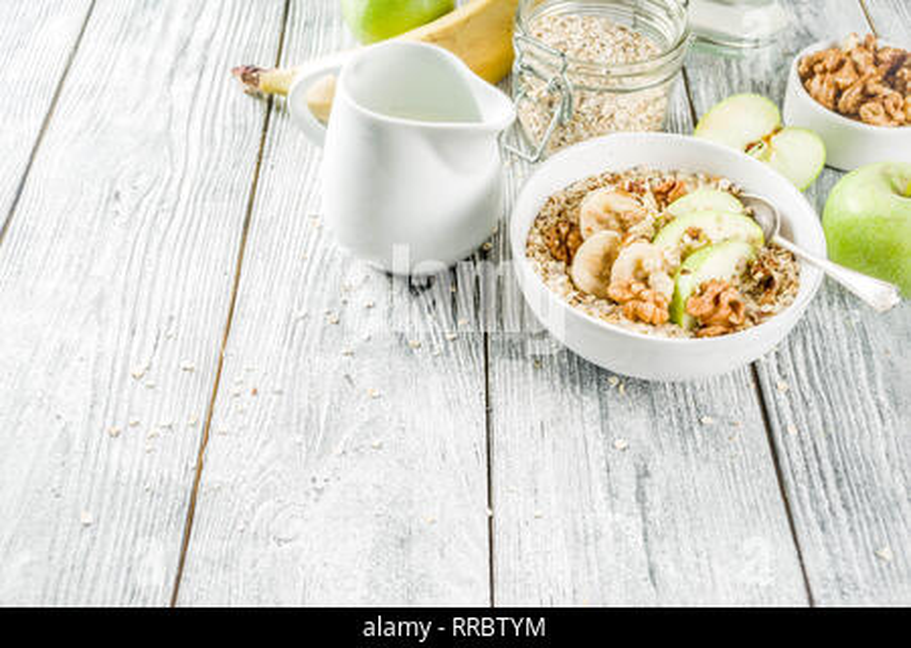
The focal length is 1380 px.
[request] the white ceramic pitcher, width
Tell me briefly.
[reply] 115 mm, roughly.
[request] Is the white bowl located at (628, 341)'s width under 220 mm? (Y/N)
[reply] Y
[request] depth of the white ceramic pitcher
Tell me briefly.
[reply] Maybe 660 mm.
